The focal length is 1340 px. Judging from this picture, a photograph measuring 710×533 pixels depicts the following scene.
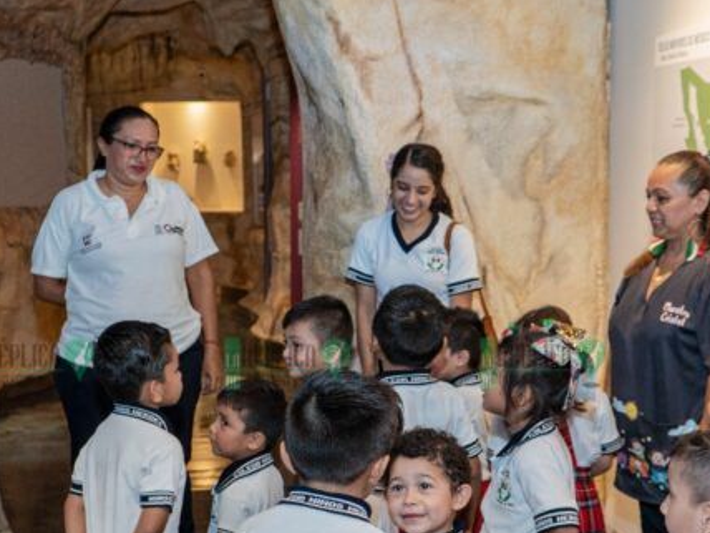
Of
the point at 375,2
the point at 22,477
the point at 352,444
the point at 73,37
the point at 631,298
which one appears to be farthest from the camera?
the point at 73,37

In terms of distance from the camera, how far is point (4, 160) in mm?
9262

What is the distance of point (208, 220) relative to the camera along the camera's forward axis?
12809mm

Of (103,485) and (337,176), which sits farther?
(337,176)

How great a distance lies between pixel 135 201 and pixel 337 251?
1278 millimetres

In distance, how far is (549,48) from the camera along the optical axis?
17.5 feet

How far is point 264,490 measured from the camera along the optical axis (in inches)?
120

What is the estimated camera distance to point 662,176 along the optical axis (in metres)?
3.41

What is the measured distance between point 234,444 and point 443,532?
0.69 meters

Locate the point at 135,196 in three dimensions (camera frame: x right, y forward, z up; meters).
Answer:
(-0.70, 4.34, 0.22)

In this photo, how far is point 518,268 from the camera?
5.34 m

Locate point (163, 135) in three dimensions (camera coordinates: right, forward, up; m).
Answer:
(-1.74, 12.39, 1.18)

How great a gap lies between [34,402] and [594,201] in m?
4.30

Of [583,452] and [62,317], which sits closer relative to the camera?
[583,452]

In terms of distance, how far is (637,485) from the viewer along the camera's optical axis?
11.6ft

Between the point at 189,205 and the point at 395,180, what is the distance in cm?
77

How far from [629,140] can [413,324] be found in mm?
2165

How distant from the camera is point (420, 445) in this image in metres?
2.50

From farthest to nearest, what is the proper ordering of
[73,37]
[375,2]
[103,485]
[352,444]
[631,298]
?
[73,37]
[375,2]
[631,298]
[103,485]
[352,444]

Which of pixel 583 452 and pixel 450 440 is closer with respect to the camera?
pixel 450 440

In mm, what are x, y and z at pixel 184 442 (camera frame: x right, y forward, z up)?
(-584, 4595, -606)

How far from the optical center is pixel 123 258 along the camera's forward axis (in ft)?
14.0

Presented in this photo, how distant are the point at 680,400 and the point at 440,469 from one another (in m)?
1.13
